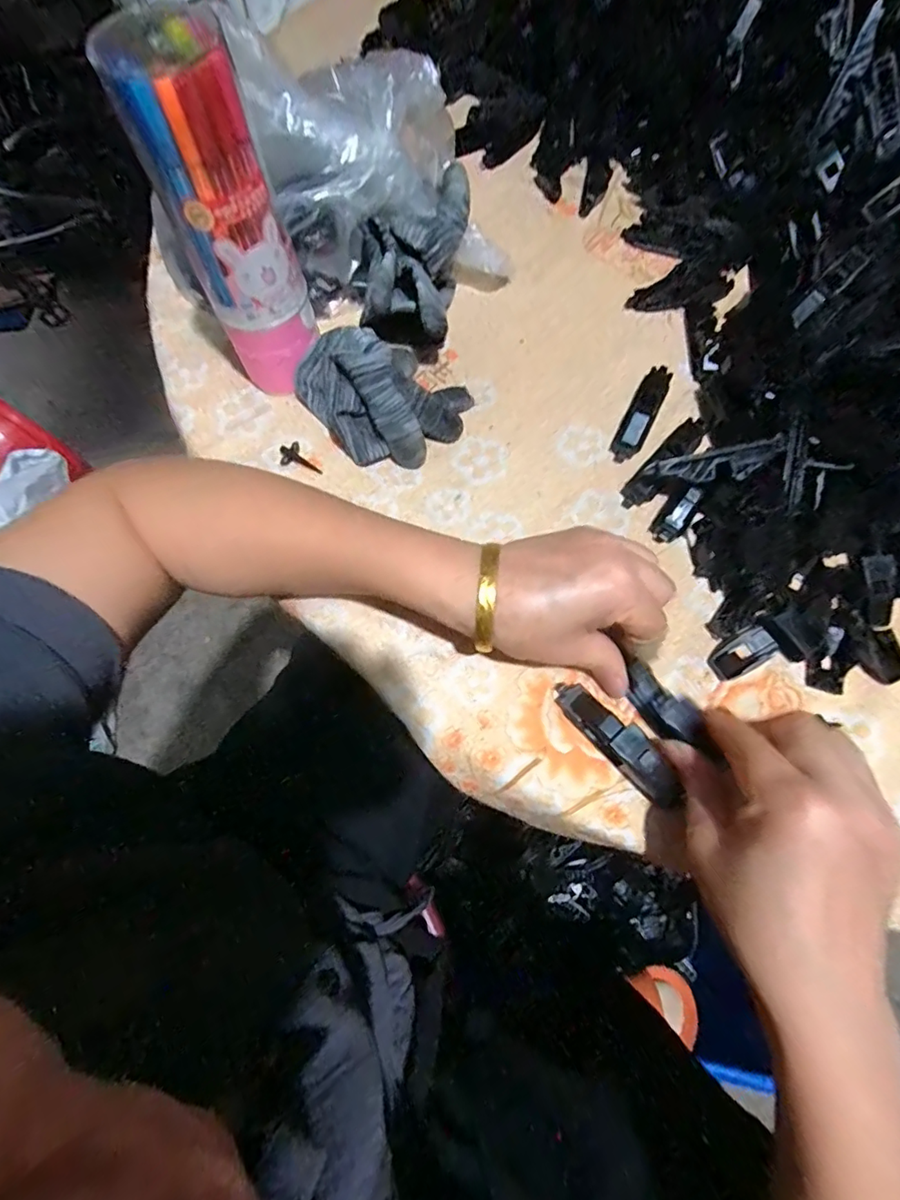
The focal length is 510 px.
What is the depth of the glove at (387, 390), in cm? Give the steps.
Endpoints: (317, 340), (458, 440)
Real size ≈ 11.4 cm
Size in pixels = √((458 - 317)² + (440 - 340)²) = 173 px
Distance = focal length × real size / size in pixels = 510 × 11.4 / 173 = 33.6 cm
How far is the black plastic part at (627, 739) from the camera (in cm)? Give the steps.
Endpoints: (561, 685), (680, 806)
Real size ≈ 9.0 cm
Size in pixels = √((680 - 561)² + (806 - 685)²) = 170 px
Distance = focal length × real size / size in pixels = 510 × 9.0 / 170 = 27.0 cm
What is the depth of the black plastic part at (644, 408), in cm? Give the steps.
Endpoints: (665, 366), (617, 462)
Real size ≈ 7.4 cm
Size in pixels = √((665 - 617)² + (462 - 366)²) = 107 px
Distance = focal length × real size / size in pixels = 510 × 7.4 / 107 = 35.3 cm
